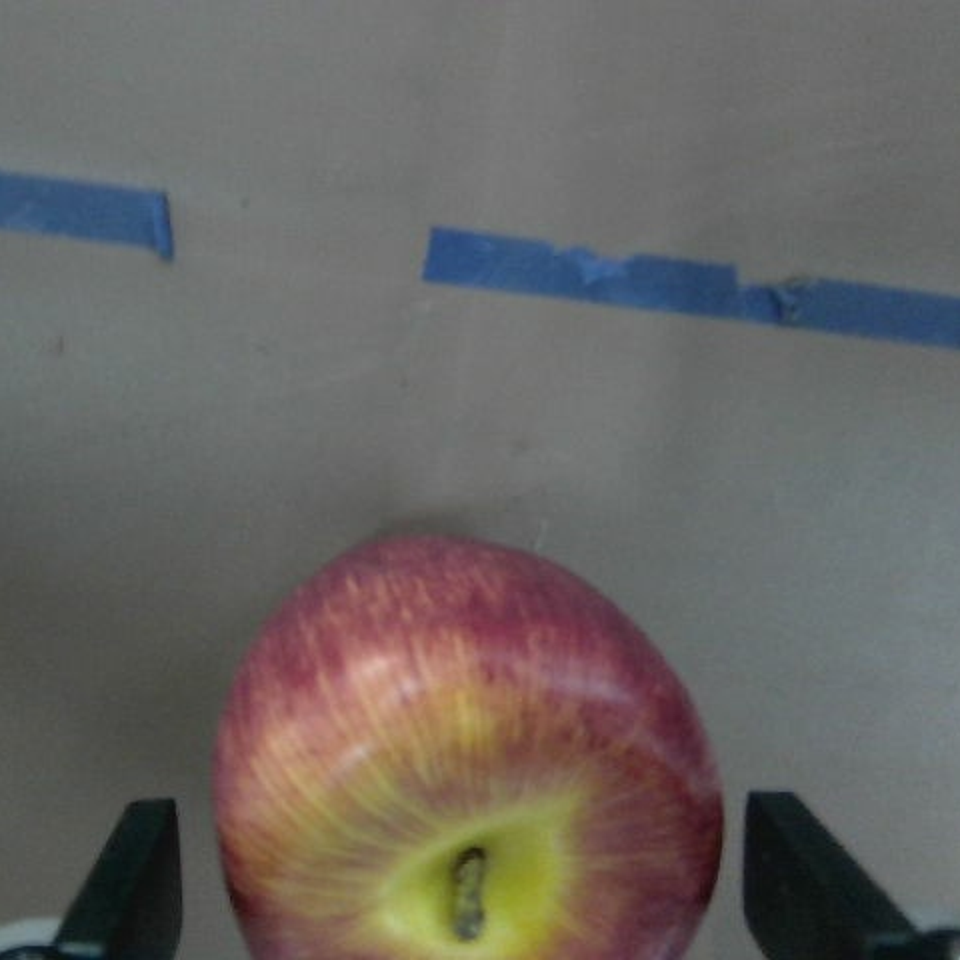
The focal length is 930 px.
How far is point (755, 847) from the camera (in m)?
0.140
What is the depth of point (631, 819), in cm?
12.7
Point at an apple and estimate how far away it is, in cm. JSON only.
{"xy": [465, 769], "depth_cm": 12.2}
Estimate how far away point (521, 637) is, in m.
0.127
